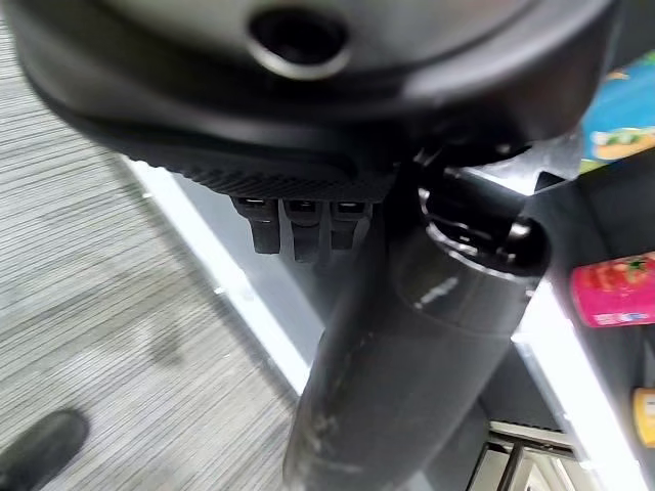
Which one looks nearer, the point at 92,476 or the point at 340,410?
the point at 340,410

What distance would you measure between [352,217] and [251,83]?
0.245ft

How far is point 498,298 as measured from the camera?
2.38 inches

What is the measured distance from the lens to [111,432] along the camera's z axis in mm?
486

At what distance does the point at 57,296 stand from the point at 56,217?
0.131 meters

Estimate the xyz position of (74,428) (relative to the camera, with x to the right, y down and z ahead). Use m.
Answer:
(-0.407, 0.258, 0.467)

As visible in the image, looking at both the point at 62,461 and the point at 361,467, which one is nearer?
the point at 361,467

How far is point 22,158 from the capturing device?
0.503m

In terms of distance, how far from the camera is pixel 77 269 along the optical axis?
0.509 m

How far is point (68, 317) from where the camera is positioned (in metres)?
0.492

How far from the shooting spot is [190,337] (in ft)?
1.828

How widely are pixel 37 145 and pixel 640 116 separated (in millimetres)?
782

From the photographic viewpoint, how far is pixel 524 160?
62 mm

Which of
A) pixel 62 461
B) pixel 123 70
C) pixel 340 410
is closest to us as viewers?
pixel 123 70

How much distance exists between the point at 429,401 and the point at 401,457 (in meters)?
0.022

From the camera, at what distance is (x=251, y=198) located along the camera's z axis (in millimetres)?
91

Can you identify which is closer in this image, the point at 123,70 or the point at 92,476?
the point at 123,70

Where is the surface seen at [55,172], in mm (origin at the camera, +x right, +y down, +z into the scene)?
(-485, -145, 523)

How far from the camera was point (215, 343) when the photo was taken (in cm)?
57.2

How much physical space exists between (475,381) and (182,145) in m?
0.077

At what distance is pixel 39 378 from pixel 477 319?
2.129 feet

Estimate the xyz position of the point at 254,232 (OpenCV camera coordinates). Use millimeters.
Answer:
(-41, -12, 145)

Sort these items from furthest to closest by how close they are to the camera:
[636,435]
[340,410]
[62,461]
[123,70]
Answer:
[62,461] → [636,435] → [340,410] → [123,70]
